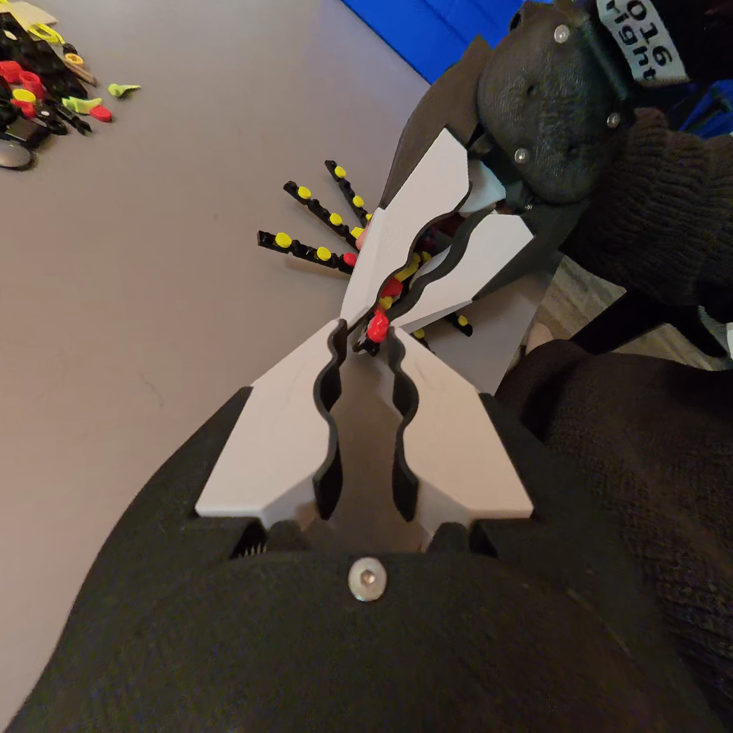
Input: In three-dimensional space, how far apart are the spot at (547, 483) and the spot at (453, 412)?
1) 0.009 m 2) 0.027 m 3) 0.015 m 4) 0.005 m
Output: 2
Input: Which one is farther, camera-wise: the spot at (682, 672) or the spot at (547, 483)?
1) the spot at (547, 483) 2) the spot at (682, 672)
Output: 1
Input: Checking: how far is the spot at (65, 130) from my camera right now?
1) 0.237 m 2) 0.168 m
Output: 2
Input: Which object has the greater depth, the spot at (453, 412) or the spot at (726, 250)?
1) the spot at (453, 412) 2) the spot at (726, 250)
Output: 2
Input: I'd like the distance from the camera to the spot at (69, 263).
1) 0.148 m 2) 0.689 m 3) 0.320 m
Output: 1
